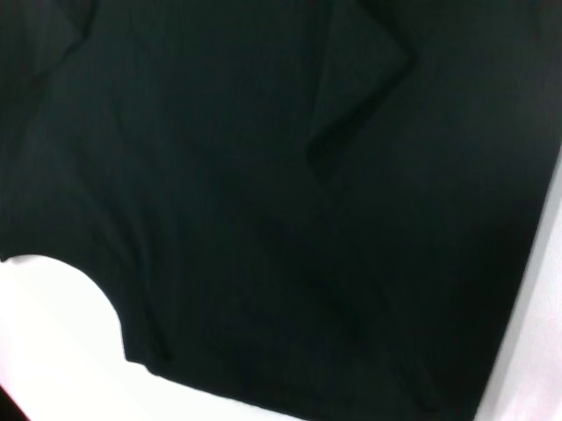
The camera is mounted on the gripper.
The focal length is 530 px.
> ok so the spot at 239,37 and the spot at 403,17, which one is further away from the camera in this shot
The spot at 239,37.
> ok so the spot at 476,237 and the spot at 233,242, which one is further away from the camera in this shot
The spot at 233,242.
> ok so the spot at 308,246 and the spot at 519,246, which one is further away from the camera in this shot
The spot at 308,246.
